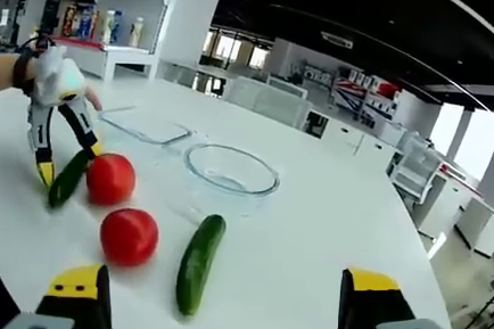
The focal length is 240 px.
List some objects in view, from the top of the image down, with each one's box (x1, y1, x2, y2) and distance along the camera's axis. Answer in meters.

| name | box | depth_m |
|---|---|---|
| white display shelf | [51, 35, 149, 55] | 0.947 |
| white chair | [224, 77, 312, 130] | 1.204 |
| white chair | [390, 142, 443, 204] | 1.970 |
| green cucumber | [49, 150, 90, 208] | 0.277 |
| red tomato | [87, 154, 135, 205] | 0.296 |
| red tomato | [100, 208, 158, 266] | 0.221 |
| green cucumber | [176, 215, 227, 316] | 0.243 |

